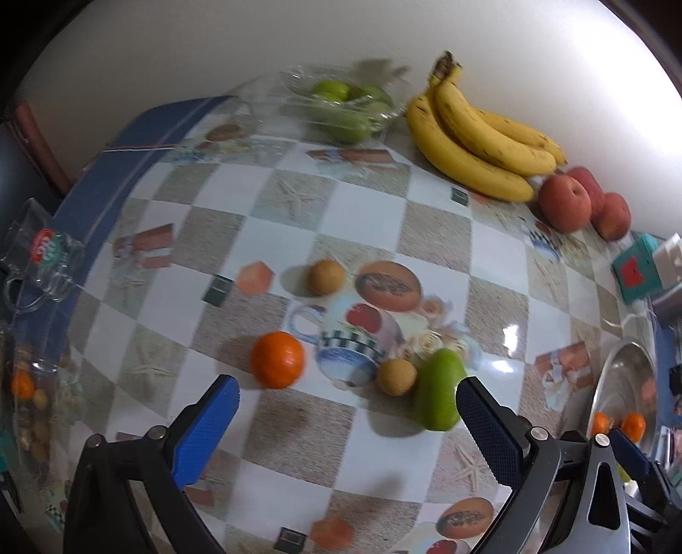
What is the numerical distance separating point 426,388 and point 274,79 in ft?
1.310

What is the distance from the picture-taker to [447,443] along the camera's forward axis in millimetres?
158

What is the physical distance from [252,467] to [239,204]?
219mm

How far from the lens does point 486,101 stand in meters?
0.241

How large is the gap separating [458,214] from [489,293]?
83 millimetres

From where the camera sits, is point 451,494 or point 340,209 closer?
point 451,494

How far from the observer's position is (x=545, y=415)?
0.163 m

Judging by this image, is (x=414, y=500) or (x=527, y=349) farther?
(x=527, y=349)

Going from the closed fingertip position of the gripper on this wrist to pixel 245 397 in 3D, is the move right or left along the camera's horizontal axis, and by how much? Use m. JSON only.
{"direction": "left", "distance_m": 0.069}

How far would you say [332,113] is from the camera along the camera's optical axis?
0.728 feet

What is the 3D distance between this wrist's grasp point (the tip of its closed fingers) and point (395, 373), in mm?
42

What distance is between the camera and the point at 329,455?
15.3cm

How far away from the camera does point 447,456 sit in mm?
154

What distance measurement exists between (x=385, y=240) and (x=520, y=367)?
158 millimetres

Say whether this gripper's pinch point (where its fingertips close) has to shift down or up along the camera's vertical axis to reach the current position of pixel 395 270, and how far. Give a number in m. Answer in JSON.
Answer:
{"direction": "up", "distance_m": 0.058}

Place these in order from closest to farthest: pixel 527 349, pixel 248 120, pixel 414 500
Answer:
pixel 414 500, pixel 527 349, pixel 248 120

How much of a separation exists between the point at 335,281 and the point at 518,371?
0.166m

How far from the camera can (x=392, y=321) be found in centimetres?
18.9

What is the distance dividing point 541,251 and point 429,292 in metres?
0.153

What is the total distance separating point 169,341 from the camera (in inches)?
6.81

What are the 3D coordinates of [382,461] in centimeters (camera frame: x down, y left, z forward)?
(11.0, -2.5, 15.3)

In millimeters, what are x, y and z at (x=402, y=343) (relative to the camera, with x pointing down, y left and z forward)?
(31, -41, 184)

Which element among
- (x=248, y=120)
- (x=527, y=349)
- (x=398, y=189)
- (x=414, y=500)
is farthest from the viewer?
(x=248, y=120)

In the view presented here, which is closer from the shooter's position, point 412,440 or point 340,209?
point 412,440

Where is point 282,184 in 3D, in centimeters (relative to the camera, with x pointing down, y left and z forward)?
(-10.9, 5.9, 22.6)

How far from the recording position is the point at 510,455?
0.061 metres

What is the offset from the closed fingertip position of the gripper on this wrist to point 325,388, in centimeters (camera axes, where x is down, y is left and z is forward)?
(2.5, 1.4, 3.9)
